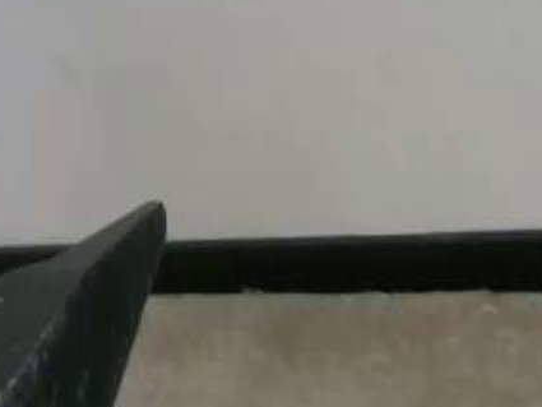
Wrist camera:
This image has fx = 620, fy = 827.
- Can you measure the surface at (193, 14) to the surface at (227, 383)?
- The direct distance between the surface at (193, 14) and the surface at (227, 383) works out to 27.7 centimeters.
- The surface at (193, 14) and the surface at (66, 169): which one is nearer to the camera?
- Of the surface at (193, 14) and the surface at (66, 169), the one in front from the camera's view is the surface at (193, 14).
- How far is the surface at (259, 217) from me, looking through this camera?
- From where the picture was taken, the surface at (259, 217) is about 68.2 centimeters away.
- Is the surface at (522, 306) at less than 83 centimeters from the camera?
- yes
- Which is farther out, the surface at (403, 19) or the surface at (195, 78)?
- Of the surface at (403, 19) and the surface at (195, 78), the more remote from the camera is the surface at (195, 78).
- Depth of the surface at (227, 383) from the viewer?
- Relative to the camera, the surface at (227, 383) sits at a depth of 65.2 centimeters.
